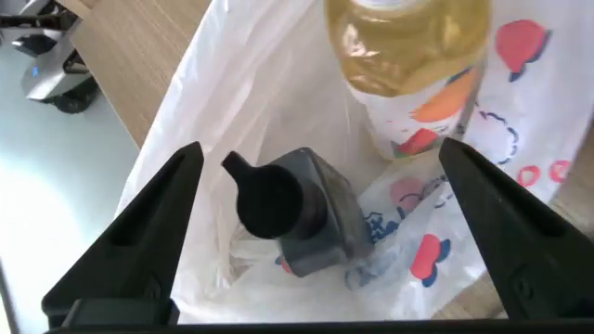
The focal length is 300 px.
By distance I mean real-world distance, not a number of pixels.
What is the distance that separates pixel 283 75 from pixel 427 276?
177 millimetres

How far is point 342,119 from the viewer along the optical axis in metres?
0.261

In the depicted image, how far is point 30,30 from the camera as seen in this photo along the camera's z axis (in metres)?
1.333

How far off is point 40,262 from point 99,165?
50.5cm

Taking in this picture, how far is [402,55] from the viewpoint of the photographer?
0.104 metres

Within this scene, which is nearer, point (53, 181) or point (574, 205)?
point (574, 205)

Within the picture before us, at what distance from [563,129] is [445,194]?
0.226 ft

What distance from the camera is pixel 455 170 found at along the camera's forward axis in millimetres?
110

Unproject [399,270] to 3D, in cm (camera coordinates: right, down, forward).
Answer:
(6.4, 6.6, 19.0)

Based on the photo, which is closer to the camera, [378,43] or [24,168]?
[378,43]

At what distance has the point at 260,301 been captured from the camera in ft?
0.753

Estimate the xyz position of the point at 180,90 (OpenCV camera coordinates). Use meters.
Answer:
(-0.075, -0.048, 0.193)

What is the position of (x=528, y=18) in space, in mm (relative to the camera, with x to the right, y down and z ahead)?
(103, -66, 135)

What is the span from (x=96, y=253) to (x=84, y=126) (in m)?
1.798

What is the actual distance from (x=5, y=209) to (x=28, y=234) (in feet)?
0.857

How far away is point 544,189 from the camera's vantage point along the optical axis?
14.8 cm

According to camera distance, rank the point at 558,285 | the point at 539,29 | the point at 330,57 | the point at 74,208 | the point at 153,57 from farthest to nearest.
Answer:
the point at 74,208 → the point at 153,57 → the point at 330,57 → the point at 539,29 → the point at 558,285

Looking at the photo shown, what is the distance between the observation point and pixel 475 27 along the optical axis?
0.338ft

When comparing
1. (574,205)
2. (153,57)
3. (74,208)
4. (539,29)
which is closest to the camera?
(539,29)

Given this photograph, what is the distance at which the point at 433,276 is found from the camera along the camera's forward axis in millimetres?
168

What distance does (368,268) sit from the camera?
215mm

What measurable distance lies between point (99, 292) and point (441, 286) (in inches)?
6.38

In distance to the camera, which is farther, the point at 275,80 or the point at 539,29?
the point at 275,80
